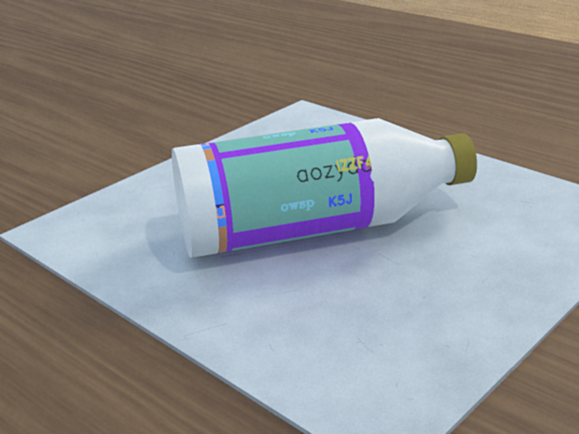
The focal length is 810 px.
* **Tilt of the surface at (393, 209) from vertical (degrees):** 18°
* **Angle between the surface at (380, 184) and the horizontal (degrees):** 76°
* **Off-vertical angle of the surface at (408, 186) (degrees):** 5°
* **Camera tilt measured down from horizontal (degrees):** 30°
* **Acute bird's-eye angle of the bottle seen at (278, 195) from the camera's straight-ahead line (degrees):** 76°
